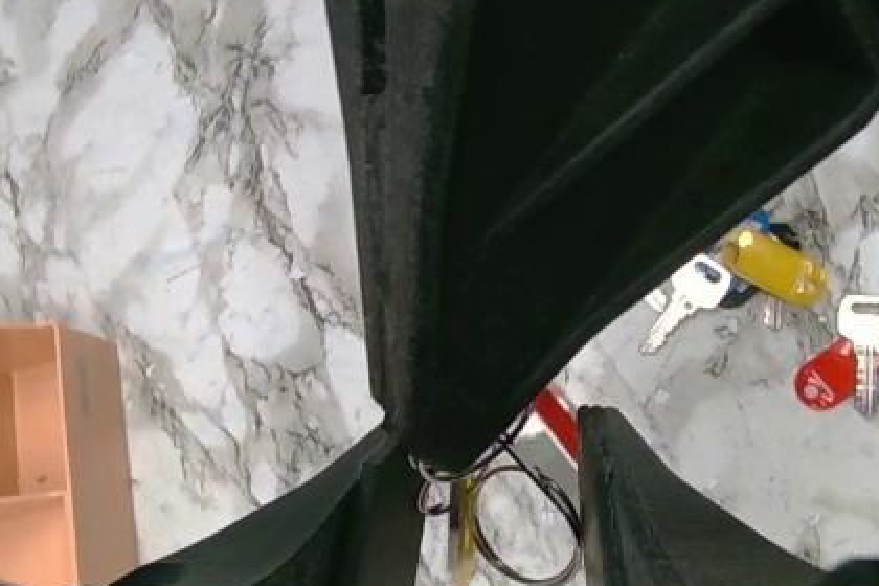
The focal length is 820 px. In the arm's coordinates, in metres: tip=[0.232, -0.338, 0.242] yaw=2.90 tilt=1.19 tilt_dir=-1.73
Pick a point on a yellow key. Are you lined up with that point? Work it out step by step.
Yellow key: at (756, 258)
Spot straight below the gripper: (503, 424)
Gap right in the image ~ 0.065 m
Gap up in the image ~ 0.109 m
Image right, in the arm's axes = (cos(yaw), sin(yaw)) = (cos(2.90), sin(2.90)) = (-0.971, 0.239)
Image up, in the arm's axes = (-sin(yaw), cos(yaw)) = (-0.239, -0.971)
Move = gap right * image right + gap up * image up = 0.065 * (-0.971, 0.239) + 0.109 * (-0.239, -0.971) = (-0.089, -0.090) m
New position = tip + move = (0.232, -0.338) + (-0.089, -0.090) = (0.143, -0.428) m
Length of the move = sqrt((-0.089)**2 + (-0.090)**2) = 0.127 m
Lined up (within 0.02 m)? 0.127 >= 0.02, so no
